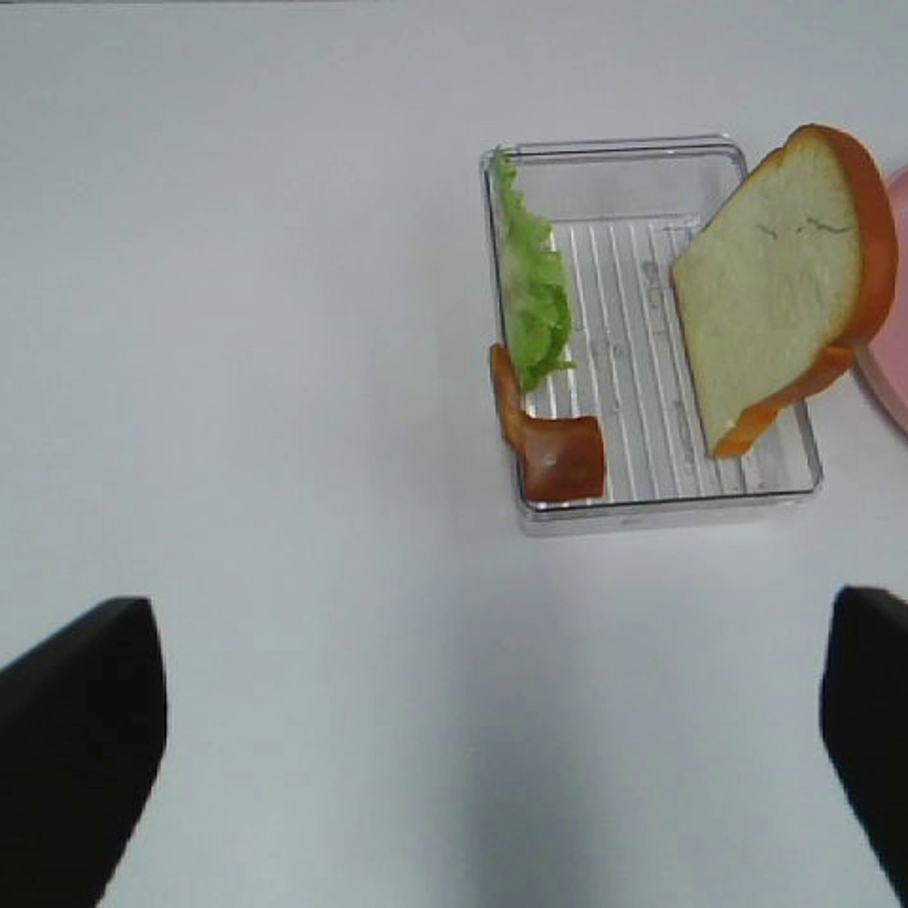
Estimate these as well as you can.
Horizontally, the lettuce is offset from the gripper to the right.
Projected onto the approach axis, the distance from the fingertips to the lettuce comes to 293 mm.
